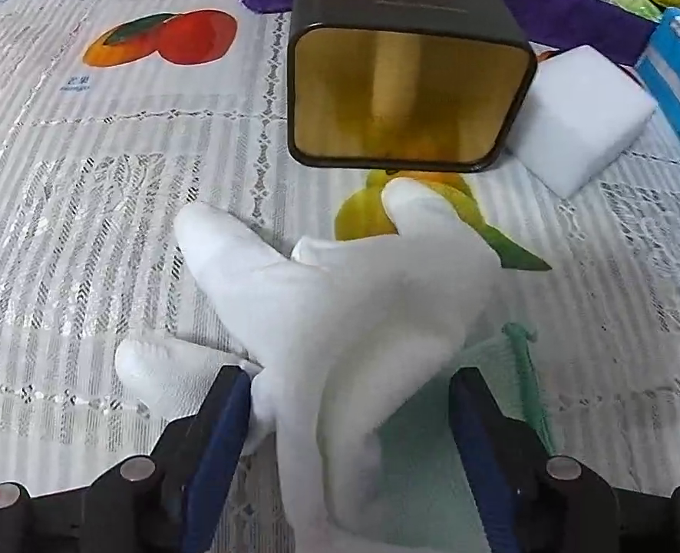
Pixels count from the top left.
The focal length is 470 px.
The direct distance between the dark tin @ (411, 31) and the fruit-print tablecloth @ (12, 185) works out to 163 mm.
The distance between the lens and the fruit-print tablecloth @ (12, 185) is 157 mm.
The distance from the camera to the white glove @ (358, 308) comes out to 110 mm.
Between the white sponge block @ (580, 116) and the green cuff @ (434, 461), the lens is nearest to the green cuff.
